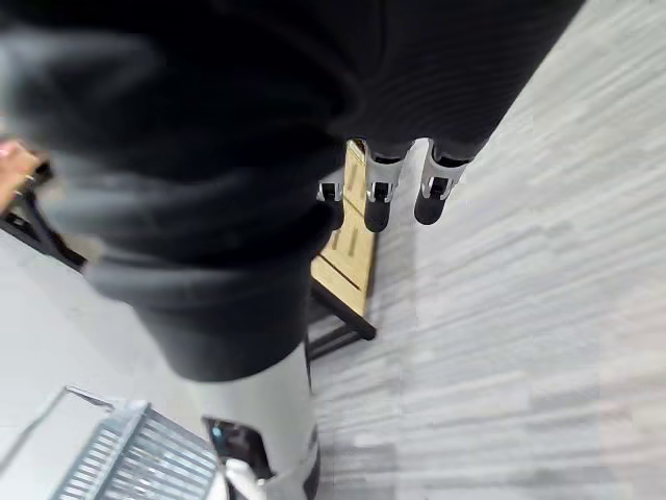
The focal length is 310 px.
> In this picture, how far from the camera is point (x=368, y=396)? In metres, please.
0.809 metres
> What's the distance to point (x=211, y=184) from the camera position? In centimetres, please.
6.0 centimetres
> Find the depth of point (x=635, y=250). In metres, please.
0.600 metres
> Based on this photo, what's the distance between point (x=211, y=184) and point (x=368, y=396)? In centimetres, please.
84.2 centimetres
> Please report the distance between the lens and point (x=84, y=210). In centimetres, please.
6.1 centimetres
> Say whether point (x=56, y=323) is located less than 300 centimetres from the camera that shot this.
yes
